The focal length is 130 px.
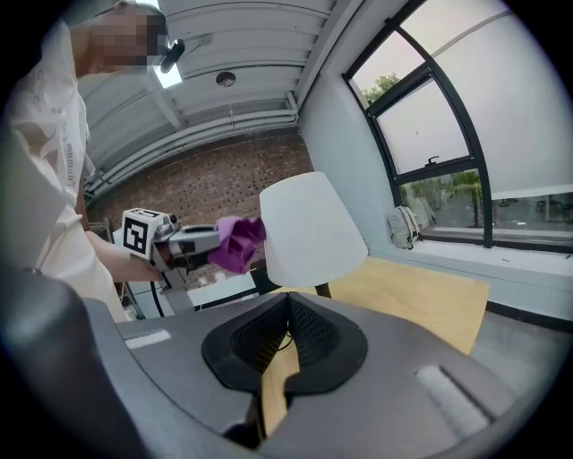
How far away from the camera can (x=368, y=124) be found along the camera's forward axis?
121.3 centimetres

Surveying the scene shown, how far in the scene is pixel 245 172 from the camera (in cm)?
200.2

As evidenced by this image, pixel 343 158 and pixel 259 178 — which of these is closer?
pixel 343 158

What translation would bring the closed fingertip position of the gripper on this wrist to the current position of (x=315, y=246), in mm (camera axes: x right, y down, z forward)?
(46, -22, 87)

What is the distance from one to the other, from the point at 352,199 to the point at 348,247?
167.1cm

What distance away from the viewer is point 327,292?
11.54 inches

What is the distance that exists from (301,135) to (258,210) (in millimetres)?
1581

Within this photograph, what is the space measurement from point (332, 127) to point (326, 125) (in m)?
0.14

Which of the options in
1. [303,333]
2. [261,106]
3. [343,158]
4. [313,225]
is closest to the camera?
[303,333]

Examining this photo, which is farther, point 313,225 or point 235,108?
point 235,108

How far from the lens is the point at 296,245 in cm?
20.1

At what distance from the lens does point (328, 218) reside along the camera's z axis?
0.661 ft

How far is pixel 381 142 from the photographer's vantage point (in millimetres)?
1185

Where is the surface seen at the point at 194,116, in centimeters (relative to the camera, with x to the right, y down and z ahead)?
(-144.5, -169.0, 148.9)

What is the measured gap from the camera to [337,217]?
207mm

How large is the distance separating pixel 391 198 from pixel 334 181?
2.721 feet

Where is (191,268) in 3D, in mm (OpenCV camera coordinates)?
(-202, 89, 239)

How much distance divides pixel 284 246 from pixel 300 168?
7.406 ft

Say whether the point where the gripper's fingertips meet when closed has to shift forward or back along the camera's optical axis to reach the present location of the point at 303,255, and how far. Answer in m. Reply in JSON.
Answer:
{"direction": "forward", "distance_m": 0.090}

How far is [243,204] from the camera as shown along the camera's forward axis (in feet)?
6.57

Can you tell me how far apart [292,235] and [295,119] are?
2460 millimetres

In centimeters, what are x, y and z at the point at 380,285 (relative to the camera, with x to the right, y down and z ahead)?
(29.8, 19.4, 37.1)

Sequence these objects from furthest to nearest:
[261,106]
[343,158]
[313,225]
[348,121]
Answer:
[261,106]
[343,158]
[348,121]
[313,225]

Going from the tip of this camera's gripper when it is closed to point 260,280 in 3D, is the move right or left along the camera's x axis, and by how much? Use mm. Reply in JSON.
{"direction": "left", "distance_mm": 363}

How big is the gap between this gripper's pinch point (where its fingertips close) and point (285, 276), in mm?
104

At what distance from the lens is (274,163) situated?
211.1 cm

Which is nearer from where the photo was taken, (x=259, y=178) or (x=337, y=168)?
(x=337, y=168)
